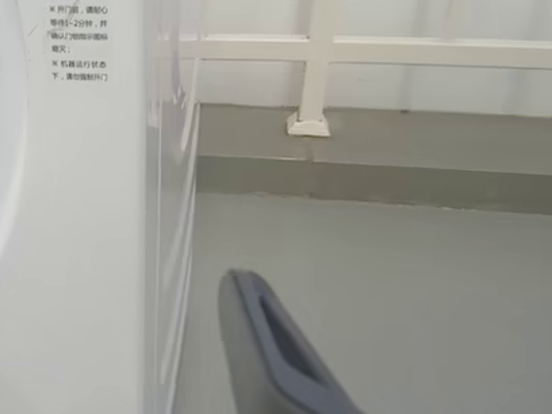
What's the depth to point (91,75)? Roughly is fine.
31 cm
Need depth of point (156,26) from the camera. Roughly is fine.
32 cm
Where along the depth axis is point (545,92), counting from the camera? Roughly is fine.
129 cm
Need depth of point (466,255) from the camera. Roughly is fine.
106 cm
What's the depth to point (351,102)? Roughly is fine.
128 cm
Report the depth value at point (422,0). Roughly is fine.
112 cm
